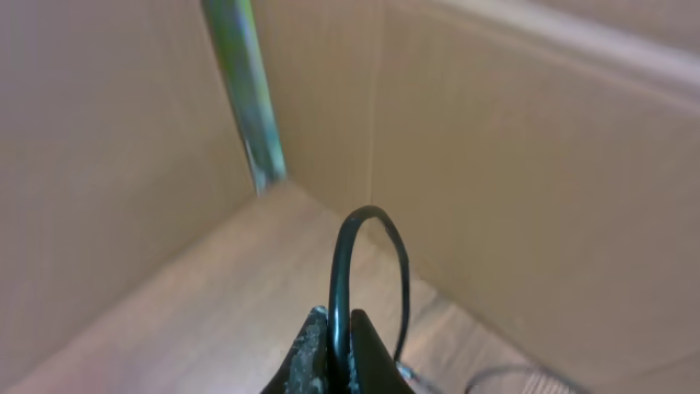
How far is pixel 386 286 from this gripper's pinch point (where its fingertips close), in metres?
0.502

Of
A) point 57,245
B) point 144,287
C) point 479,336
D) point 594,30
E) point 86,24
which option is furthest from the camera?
point 144,287

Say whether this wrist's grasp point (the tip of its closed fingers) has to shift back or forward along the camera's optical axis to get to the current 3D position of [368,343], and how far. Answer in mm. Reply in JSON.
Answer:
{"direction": "back", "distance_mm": 22}

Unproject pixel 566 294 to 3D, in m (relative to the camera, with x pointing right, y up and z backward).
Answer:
(0.239, -0.108, -0.383)

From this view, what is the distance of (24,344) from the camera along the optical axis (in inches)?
19.00

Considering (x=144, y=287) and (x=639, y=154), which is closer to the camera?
(x=639, y=154)

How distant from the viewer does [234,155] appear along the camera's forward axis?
60.2cm

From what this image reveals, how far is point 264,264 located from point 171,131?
0.850 ft

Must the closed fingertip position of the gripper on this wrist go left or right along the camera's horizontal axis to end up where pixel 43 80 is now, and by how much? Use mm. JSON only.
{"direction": "left", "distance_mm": 301}

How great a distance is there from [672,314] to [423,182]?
0.258 m

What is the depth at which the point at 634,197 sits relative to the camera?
0.269 metres

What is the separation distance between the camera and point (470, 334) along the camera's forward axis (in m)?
0.528

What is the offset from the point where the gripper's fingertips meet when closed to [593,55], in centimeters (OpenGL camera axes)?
(16.4, 12.8, -13.8)

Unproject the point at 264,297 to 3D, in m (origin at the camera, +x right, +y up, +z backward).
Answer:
(-0.133, -0.164, -0.572)

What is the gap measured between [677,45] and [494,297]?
35.3cm

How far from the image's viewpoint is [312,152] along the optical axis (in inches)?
23.12

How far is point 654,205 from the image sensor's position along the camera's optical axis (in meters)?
0.262

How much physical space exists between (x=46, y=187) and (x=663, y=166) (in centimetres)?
58.6

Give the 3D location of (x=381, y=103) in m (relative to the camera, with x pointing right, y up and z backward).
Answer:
(0.039, 0.104, -0.402)

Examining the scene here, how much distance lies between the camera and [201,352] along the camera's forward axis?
521mm

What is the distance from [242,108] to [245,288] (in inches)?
11.45

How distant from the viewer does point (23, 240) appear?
16.22 inches

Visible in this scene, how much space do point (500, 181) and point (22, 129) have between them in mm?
485

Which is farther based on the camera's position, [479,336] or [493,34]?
[479,336]

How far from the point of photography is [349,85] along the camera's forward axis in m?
0.422

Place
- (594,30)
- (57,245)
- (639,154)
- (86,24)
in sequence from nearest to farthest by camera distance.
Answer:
(594,30), (639,154), (86,24), (57,245)
